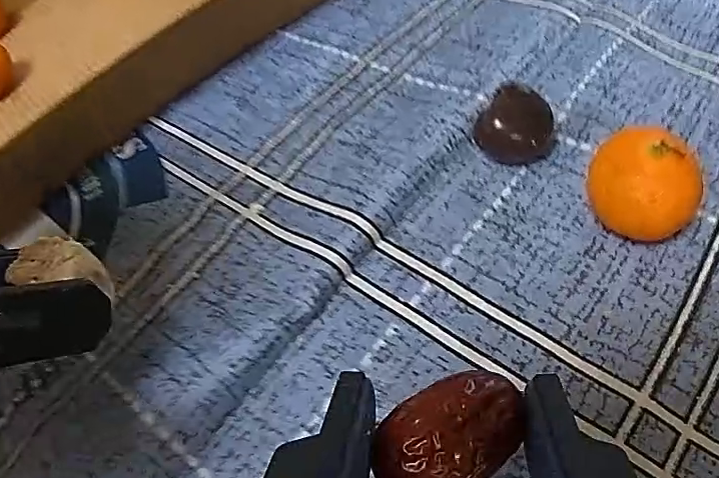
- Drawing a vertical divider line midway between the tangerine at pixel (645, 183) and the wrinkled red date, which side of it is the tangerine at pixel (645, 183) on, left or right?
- Right
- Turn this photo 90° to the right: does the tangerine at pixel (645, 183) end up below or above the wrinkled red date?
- Below
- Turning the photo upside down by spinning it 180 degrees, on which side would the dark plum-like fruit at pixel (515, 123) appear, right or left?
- Left
